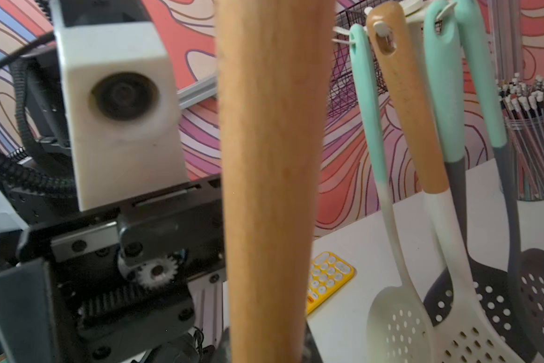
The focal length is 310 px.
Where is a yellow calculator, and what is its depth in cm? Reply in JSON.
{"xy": [331, 271], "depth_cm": 58.9}
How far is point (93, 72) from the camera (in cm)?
9.9
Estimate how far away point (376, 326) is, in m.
0.342
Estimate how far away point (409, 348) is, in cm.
29.8
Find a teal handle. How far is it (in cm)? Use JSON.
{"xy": [441, 45], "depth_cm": 18.7}
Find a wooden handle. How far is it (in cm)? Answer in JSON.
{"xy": [397, 60], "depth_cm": 19.3}
